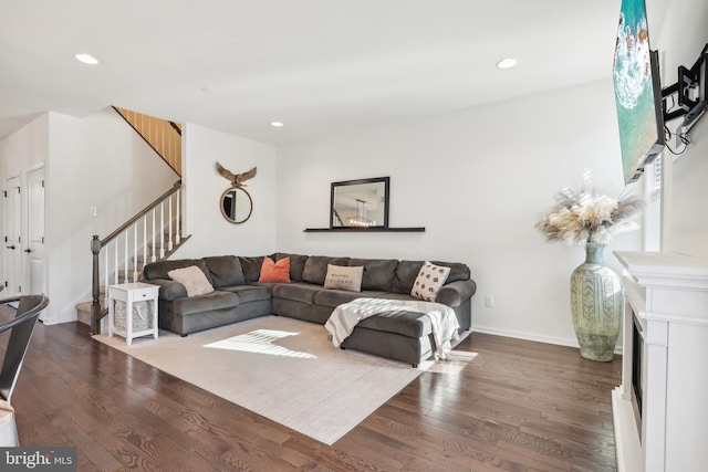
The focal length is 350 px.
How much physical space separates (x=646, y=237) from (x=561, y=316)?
1057 millimetres

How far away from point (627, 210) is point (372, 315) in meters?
2.35

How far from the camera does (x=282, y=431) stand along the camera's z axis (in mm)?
1959

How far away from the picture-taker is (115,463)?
1.69m

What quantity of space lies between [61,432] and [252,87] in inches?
125

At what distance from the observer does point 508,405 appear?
2.29m

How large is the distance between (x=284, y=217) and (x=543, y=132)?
401 cm

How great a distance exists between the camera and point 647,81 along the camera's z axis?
1291 mm

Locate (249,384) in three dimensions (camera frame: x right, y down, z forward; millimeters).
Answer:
(-770, 1092, 2566)

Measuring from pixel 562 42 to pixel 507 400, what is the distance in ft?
8.84

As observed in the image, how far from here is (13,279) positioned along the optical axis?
530 centimetres

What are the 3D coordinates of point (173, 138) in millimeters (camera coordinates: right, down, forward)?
(-3000, -1615, 5777)

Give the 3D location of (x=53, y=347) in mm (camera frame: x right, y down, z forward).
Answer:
(-2937, 1093, 3406)

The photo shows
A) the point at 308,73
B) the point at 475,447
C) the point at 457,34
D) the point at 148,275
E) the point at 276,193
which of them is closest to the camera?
the point at 475,447

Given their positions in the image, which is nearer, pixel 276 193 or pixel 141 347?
pixel 141 347

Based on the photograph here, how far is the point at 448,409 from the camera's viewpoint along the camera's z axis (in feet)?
7.31

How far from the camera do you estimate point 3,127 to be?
16.5ft

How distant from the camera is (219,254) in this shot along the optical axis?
17.2 feet

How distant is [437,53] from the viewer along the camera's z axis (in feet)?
9.39

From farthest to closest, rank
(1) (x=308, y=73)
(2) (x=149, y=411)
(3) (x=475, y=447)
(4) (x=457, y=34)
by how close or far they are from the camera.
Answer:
(1) (x=308, y=73)
(4) (x=457, y=34)
(2) (x=149, y=411)
(3) (x=475, y=447)

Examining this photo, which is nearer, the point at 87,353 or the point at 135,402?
the point at 135,402

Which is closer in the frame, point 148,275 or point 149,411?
point 149,411

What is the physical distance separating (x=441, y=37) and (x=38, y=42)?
3.10 m
